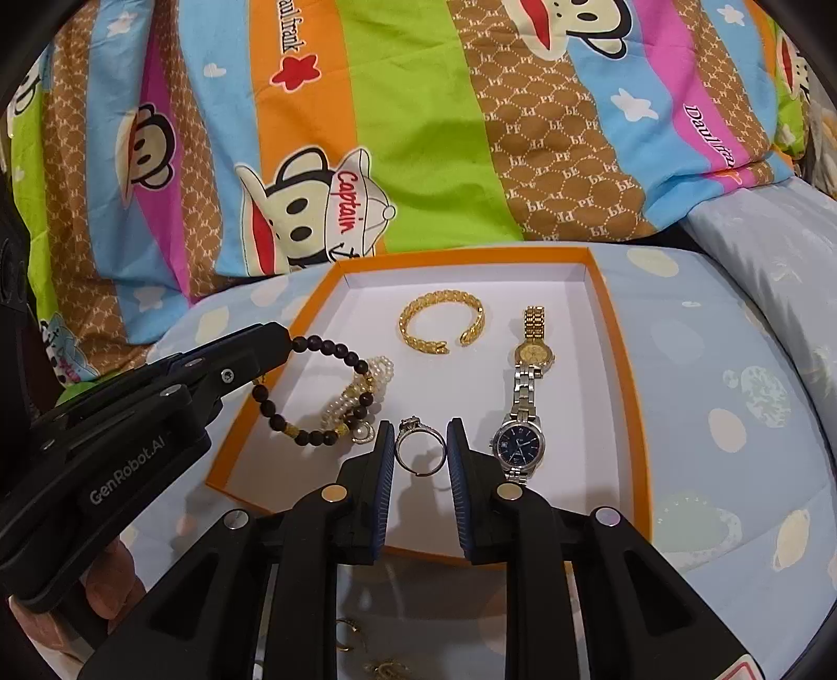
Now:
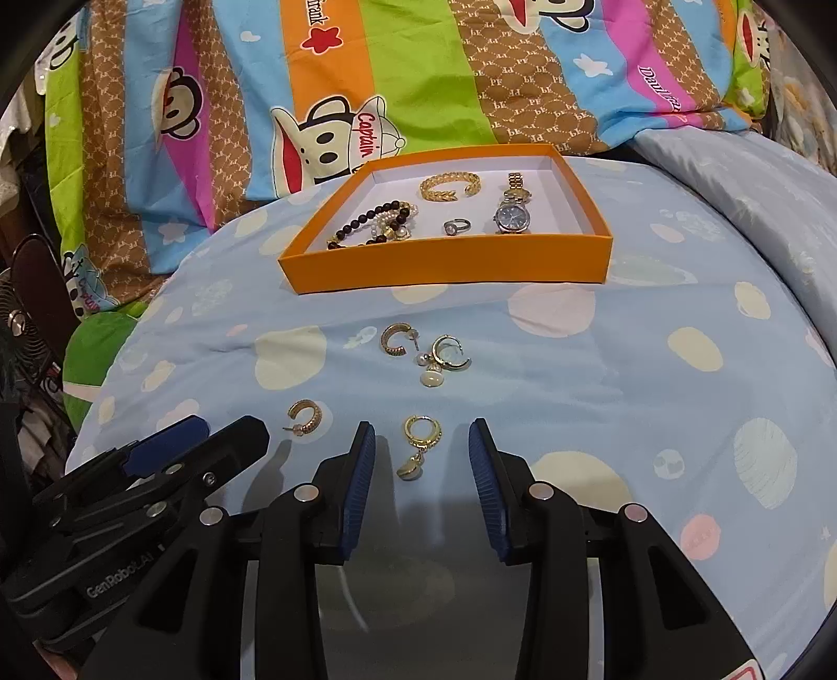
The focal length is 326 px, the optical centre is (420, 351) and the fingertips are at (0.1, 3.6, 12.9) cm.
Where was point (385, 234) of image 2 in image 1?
[336, 430]
